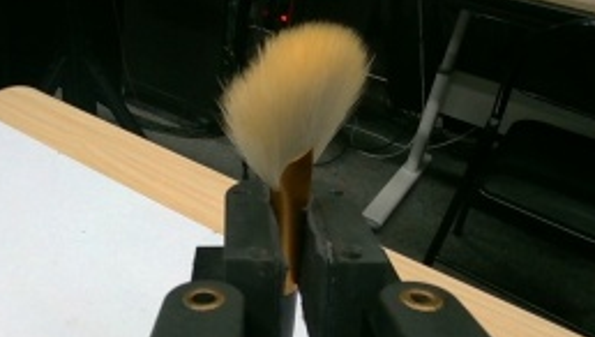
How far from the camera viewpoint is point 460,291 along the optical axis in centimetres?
45.7

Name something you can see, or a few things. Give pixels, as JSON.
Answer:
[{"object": "makeup brush", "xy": [291, 111]}]

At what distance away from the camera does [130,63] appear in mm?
1662

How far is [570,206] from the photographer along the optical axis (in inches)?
38.77

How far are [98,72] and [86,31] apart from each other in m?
0.131

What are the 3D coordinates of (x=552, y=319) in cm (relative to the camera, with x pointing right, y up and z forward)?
(65.0, -39.0, 134.6)

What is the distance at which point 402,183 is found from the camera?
1669 mm

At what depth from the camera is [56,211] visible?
42.6cm

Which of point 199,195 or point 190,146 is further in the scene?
point 190,146

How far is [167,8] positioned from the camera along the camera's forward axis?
1540mm

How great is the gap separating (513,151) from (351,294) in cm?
115.0

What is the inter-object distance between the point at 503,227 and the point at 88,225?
4.877 feet

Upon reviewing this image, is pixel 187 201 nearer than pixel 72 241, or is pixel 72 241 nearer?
pixel 72 241

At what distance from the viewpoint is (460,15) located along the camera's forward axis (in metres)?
1.463

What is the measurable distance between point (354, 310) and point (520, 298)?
1.476 m

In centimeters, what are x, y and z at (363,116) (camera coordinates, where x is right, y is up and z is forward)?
(26.1, 21.0, 210.1)

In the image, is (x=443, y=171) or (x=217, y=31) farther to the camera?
(x=443, y=171)

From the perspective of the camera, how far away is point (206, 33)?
5.113 feet
